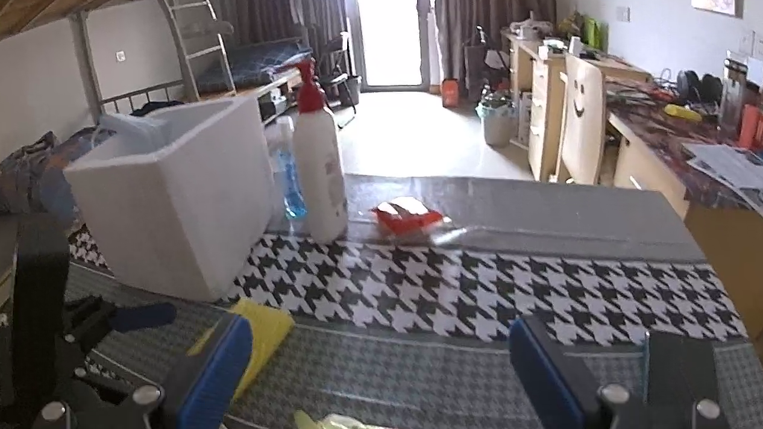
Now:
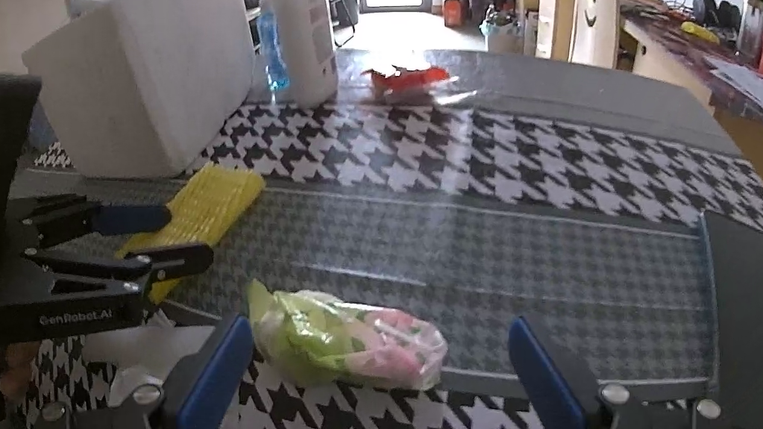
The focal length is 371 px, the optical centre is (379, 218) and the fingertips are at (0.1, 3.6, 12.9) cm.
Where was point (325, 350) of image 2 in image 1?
out of view
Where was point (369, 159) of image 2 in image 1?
[377, 302]
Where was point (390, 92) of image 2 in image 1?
[393, 236]
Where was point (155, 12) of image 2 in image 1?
[194, 165]
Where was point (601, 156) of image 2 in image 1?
[567, 288]
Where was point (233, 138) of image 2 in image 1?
[261, 269]
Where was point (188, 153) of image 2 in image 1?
[224, 282]
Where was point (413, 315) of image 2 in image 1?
out of view
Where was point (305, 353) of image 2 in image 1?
out of view
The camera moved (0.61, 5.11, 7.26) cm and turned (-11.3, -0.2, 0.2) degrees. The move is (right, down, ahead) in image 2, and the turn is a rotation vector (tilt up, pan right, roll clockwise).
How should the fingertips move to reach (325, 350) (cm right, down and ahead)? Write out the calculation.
Match in image 1: out of view, so can't triangulate
Depth by eye ~ 12.3 cm
Right of the camera ~ -1.9 cm
Down from the camera ~ 4.6 cm
Offset = (right, down, depth) - fingertips = (-1.9, 4.6, 12.3) - (0.1, 3.6, 12.9) = (-2.0, 1.0, -0.6) cm
Would the fingertips close on that exact spot? yes
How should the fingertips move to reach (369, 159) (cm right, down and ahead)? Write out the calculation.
Match in image 1: (377, 302)
Lens distortion: small
Corrected for the turn = (377, 302) rotated by (11.3, 0.2, -0.2) degrees = (378, 227)
Disparity in y = 227 - 159 = 68 px
Pixels from centre = 227 - 218 = 9 px
Depth = (focal length * move down - pixels from centre * move ahead) / disparity = (371 * 5.11 - 9 * 7.26) / 68 = (1895.81 - 65.34) / 68 = 1830.47 / 68 = 26.9 cm
Right of the camera = (x - centre x) * depth / focal length = (369 - 379) * 26.9 / 371 = -0.7 cm
Down from the camera = (y - centre y) * depth / focal length = (159 - 218) * 26.9 / 371 = -4.3 cm
Offset = (right, down, depth) - fingertips = (-0.7, -4.3, 26.9) - (0.1, 3.6, 12.9) = (-0.8, -7.9, 14.0) cm
Would the fingertips close on that exact spot? no
